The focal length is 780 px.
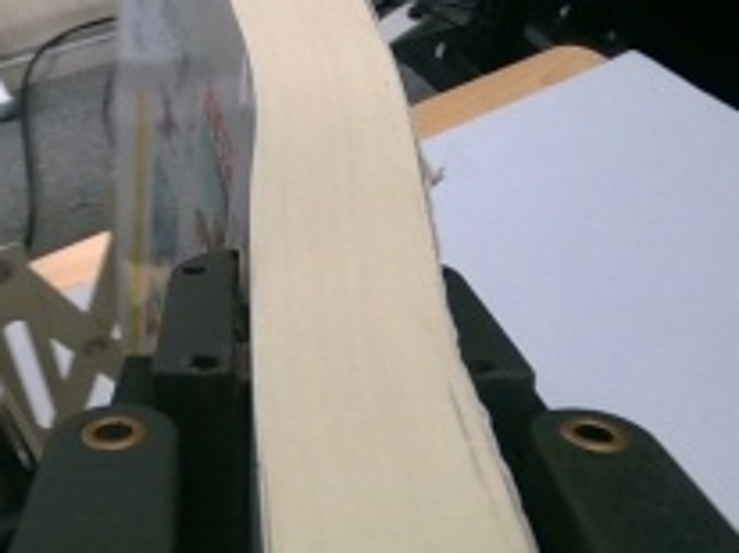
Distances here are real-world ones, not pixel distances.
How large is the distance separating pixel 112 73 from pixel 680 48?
112.4 centimetres

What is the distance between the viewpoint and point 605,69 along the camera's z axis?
1.976 feet

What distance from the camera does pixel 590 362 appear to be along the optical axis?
41.1 cm

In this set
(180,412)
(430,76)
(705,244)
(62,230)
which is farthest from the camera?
(430,76)

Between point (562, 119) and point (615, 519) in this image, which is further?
point (562, 119)

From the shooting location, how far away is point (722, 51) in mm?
1463

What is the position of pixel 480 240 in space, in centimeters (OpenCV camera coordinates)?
(6.2, -2.0, 46.4)

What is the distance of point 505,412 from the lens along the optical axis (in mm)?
85

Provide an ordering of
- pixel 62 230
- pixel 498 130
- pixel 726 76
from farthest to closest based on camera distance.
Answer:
1. pixel 726 76
2. pixel 62 230
3. pixel 498 130

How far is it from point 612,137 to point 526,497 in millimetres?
502

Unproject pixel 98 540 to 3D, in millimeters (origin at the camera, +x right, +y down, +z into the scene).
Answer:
(-21, 21, 58)

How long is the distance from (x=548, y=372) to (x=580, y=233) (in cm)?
10.9

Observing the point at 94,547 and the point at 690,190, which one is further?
the point at 690,190

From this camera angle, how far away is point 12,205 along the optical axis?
1.345 m

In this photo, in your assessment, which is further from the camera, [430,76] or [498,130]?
[430,76]

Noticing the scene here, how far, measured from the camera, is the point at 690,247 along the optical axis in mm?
480

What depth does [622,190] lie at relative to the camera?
1.668ft

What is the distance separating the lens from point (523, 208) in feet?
1.594

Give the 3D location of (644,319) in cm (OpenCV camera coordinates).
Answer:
(14.4, 2.4, 43.7)

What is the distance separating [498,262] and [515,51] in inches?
56.30

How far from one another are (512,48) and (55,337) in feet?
5.431

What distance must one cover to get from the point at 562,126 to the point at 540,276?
14.6 centimetres

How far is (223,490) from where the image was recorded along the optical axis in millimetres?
79
